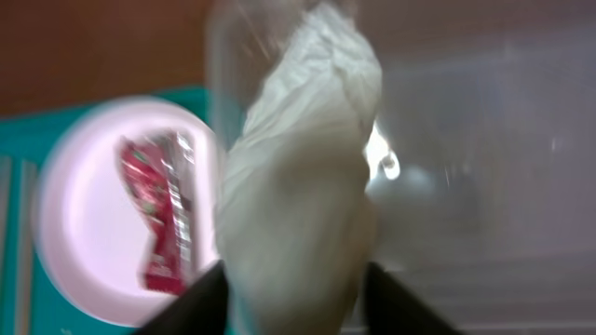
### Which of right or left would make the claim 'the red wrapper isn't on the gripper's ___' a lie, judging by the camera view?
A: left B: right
A

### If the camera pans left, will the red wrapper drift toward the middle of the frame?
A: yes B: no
A

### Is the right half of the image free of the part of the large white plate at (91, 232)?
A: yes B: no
A

